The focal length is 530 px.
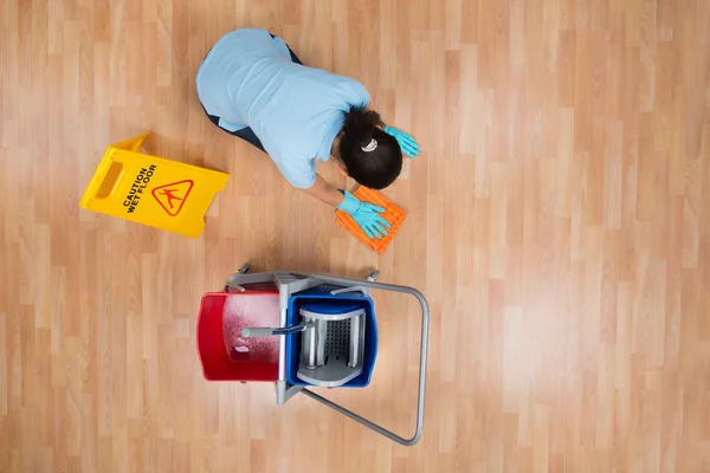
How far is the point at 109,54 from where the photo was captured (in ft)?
6.92

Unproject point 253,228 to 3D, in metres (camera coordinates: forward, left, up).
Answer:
(2.13, 0.41, 0.03)

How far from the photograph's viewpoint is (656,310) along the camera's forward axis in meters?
2.14

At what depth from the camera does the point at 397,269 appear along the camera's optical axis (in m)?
2.13

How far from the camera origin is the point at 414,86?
209 cm

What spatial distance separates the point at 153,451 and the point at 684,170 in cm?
244

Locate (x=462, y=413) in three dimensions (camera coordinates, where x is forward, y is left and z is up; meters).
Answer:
(2.15, -0.43, -0.72)

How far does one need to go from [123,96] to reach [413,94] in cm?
115

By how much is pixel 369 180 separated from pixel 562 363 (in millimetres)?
1271

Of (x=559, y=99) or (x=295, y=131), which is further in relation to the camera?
(x=559, y=99)

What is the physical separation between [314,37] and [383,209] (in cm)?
74

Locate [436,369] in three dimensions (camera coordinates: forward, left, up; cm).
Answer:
(214, -33, -54)

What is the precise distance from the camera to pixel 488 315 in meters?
2.14

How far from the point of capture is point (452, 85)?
2.09 metres

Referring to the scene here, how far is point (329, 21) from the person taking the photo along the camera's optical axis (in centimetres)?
210

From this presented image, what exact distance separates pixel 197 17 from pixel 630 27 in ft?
5.63

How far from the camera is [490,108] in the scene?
2090mm

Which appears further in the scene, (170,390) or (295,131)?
(170,390)

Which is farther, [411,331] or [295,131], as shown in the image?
[411,331]

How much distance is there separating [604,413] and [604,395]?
73 millimetres

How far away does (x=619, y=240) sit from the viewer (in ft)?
6.97
